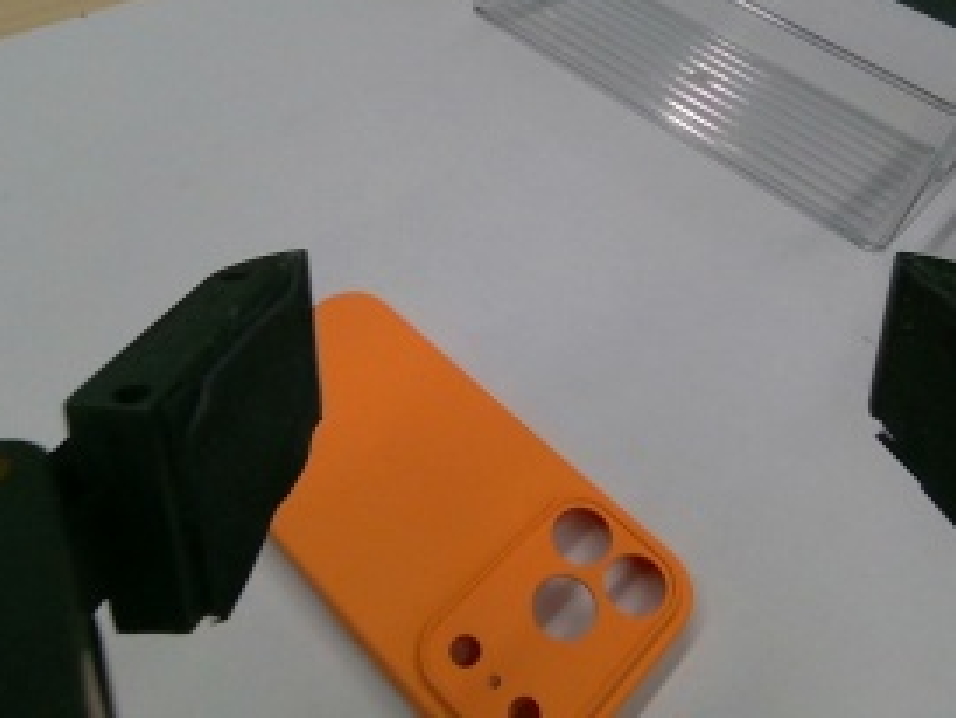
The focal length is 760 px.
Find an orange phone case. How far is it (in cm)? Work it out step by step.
Pixel: (478, 523)
Opposite edges: (358, 635), (531, 436)
Size in pixels = √((531 − 358)² + (635 − 436)²) = 264 px
Real size ≈ 7.2 cm
Distance from the camera = focal length × real size / size in pixels = 760 × 7.2 / 264 = 20.7 cm
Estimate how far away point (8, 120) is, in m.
0.32
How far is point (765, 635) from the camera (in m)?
0.21
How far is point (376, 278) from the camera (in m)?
0.28
